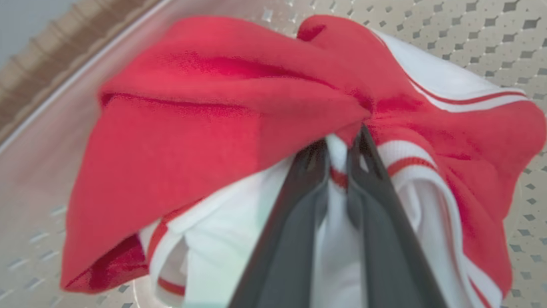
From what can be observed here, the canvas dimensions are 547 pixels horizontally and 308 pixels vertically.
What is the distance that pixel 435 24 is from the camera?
0.161m

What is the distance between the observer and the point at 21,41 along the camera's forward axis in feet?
0.872

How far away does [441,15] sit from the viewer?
0.153 meters

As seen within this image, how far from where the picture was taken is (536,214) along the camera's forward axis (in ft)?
0.663

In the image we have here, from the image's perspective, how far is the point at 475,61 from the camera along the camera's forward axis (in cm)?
16.7

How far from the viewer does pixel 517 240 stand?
21.2 cm

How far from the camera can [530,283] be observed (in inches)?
7.61

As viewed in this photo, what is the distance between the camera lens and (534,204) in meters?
0.203
